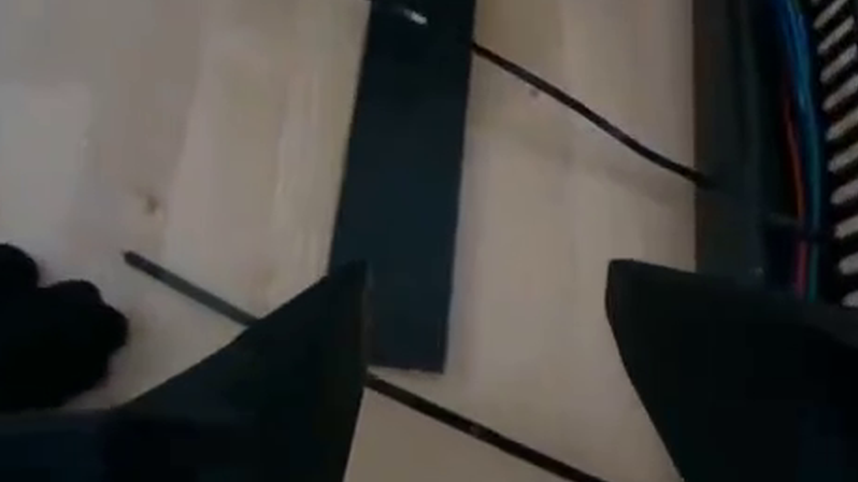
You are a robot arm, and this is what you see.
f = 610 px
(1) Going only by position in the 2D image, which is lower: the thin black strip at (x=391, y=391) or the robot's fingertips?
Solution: The thin black strip at (x=391, y=391)
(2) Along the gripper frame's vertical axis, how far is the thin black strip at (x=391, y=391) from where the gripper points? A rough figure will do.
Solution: 10 centimeters down
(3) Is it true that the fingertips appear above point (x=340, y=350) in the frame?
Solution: Yes
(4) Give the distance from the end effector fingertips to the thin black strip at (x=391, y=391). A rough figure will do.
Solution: About 13 centimeters
